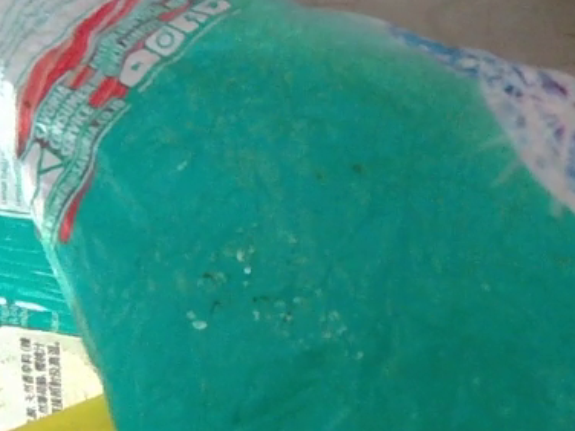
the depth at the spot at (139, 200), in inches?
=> 2.6
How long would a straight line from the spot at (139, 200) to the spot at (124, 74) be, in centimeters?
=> 1.9
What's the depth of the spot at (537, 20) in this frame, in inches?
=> 3.5
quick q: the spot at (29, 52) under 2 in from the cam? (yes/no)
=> No
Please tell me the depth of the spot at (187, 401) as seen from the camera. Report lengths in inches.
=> 2.3
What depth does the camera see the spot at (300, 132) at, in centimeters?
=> 6.4
